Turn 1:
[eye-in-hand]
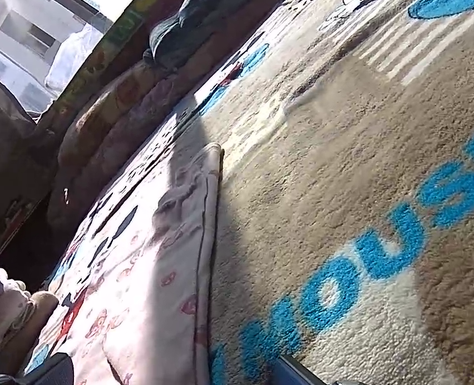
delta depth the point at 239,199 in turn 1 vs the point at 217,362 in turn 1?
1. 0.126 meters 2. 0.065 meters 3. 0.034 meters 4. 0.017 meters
1.

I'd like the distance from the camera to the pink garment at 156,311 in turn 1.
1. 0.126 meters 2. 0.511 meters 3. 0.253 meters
3.

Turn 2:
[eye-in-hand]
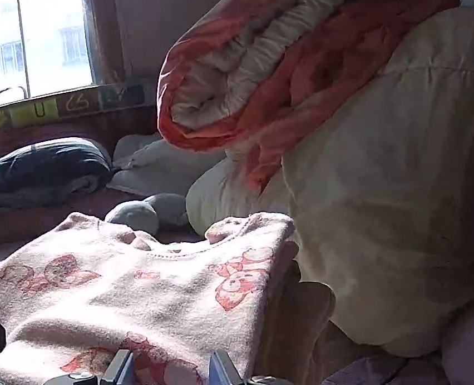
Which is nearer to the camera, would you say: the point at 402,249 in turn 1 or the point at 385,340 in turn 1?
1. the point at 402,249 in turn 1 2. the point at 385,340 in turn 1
2.

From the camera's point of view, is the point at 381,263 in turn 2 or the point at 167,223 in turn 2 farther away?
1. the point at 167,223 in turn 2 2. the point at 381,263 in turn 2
1.

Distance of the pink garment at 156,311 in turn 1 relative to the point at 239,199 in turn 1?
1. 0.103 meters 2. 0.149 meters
1.

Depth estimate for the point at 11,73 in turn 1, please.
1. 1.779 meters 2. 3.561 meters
1.

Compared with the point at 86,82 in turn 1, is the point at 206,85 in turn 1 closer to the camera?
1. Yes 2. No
1.

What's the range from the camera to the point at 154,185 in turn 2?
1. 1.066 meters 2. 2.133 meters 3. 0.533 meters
1.

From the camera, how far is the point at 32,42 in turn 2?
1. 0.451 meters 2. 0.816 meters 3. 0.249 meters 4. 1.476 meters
4.

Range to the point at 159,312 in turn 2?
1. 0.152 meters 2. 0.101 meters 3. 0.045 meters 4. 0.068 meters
1.

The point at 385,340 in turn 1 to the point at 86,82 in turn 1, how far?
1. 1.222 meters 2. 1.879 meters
2.

